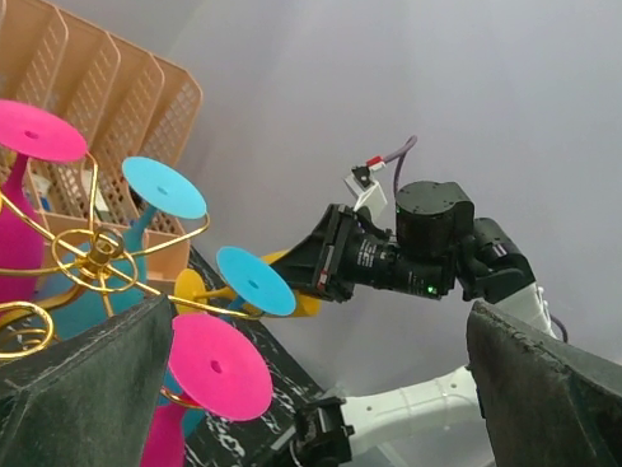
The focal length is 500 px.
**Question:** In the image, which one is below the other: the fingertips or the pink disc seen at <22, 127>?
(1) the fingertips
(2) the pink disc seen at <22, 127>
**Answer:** (1)

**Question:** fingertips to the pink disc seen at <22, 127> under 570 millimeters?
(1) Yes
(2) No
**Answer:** (1)

